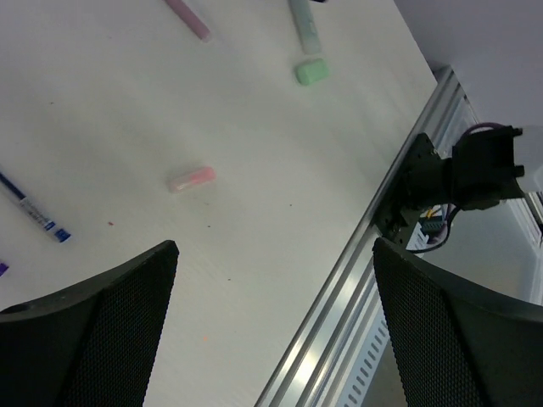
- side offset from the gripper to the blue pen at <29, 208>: left 16.4 cm
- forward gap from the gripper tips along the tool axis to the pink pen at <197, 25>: 25.0 cm
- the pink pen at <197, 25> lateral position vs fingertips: left 7.3 cm
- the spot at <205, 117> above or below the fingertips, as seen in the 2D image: above
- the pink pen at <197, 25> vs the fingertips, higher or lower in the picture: higher
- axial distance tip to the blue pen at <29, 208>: 5.8 cm
